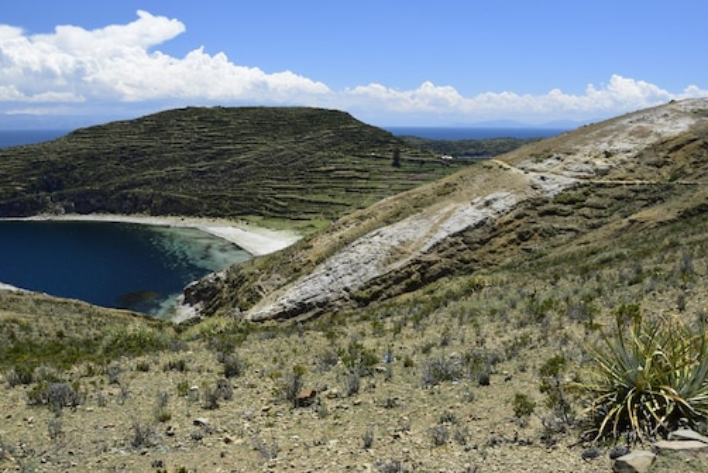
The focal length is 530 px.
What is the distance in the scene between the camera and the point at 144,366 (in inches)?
660

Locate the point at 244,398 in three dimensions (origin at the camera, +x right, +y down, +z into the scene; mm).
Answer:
(-2820, 4183, 13823)

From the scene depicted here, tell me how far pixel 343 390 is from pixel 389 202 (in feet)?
117

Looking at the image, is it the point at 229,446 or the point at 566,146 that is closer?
the point at 229,446

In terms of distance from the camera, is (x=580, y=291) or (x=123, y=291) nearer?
(x=580, y=291)

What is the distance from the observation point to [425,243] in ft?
124

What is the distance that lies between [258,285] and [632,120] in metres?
37.0

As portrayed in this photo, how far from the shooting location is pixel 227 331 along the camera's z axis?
2756 cm

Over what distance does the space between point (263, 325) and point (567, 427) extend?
81.9ft

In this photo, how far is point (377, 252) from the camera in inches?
1516

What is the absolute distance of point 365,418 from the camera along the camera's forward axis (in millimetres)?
11755

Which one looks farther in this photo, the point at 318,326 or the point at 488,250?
the point at 488,250

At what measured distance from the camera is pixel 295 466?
971cm

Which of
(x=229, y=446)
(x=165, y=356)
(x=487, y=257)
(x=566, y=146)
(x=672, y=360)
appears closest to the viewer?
(x=672, y=360)

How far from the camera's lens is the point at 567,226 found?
36.9m

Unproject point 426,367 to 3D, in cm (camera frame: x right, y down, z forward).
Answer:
(195, 352, 1435)

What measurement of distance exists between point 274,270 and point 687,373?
37391 millimetres

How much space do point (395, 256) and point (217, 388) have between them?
2456 centimetres

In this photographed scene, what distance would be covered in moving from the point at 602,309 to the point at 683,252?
23.8 ft

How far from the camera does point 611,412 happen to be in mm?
8562

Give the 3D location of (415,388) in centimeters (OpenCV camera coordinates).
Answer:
(151, 375, 1319)

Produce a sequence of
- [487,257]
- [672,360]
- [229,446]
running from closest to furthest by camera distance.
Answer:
[672,360] < [229,446] < [487,257]

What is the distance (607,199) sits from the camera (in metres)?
38.4
